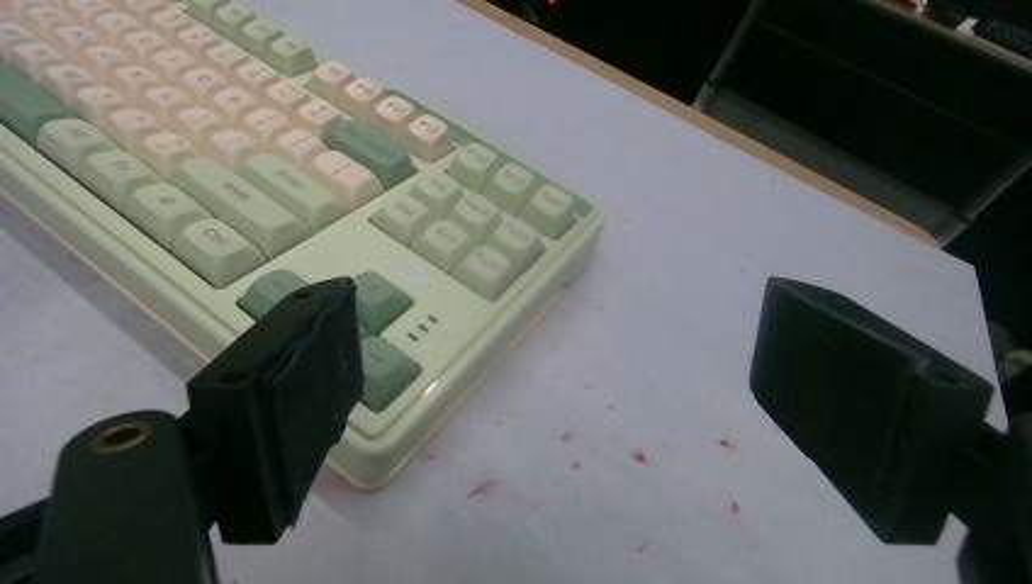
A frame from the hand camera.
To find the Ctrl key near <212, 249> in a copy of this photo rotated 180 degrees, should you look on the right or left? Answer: right
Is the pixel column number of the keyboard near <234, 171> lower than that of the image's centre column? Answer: yes
